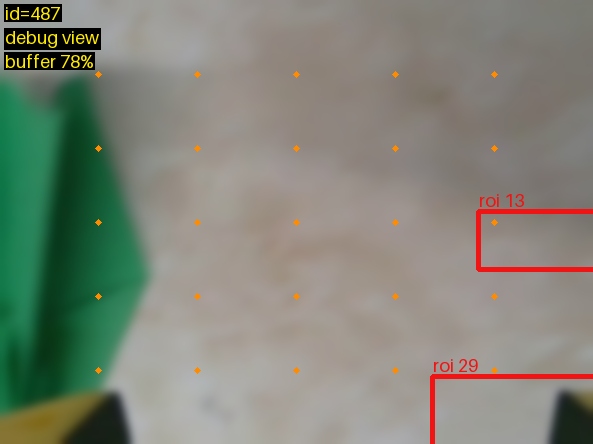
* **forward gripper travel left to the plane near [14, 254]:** 13.4cm
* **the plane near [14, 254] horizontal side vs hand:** left
